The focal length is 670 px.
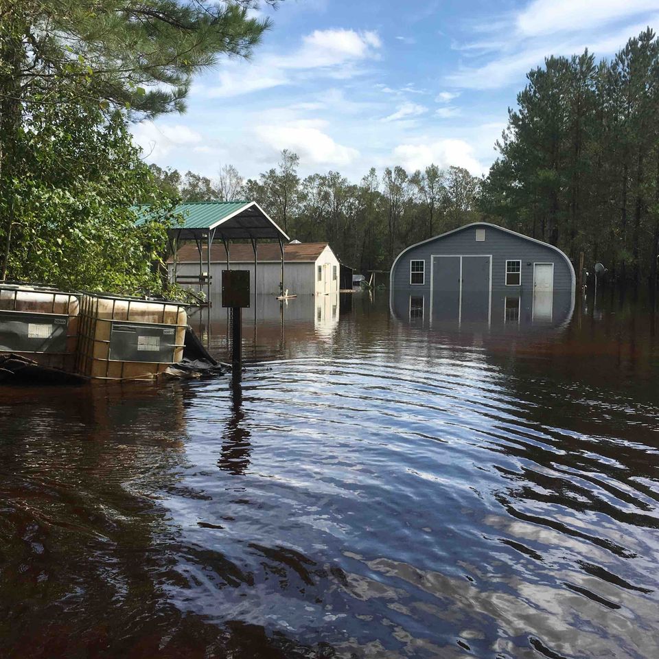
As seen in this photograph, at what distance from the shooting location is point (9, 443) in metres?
6.20

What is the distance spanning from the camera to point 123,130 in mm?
12578

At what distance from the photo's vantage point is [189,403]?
27.3ft

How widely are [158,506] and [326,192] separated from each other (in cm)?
7352

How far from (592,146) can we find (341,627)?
55.3 m

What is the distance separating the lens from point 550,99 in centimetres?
5038

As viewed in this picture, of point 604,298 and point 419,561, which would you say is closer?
point 419,561

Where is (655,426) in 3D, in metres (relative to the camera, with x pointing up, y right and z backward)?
(-1.04, 3.49, -7.16)

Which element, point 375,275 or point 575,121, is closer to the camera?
point 575,121

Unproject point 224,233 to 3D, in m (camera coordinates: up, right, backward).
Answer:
(4.96, -5.38, -34.34)

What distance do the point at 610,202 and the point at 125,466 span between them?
5383 cm

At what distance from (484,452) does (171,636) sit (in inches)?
150

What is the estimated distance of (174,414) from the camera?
767cm

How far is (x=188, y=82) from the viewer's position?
13.3 meters

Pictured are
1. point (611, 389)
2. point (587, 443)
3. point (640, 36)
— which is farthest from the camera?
point (640, 36)

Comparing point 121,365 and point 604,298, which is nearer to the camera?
point 121,365

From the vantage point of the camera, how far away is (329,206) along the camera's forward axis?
76438 millimetres

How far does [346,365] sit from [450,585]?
8138 mm

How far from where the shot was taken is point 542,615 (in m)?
3.33

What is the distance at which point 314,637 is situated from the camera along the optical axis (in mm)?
3092

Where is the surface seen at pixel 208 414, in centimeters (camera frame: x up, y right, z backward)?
(-98, -140, -771)

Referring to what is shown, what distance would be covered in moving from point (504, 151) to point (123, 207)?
165ft

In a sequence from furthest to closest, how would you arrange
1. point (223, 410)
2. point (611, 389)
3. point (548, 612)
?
point (611, 389) > point (223, 410) > point (548, 612)
